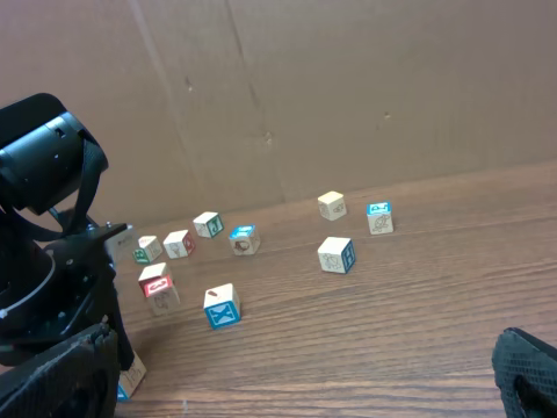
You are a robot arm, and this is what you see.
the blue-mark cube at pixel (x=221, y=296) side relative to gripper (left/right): left
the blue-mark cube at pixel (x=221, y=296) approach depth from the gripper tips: 250 millimetres
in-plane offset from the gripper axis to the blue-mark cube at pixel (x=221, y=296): 101 millimetres to the left and 179 millimetres down
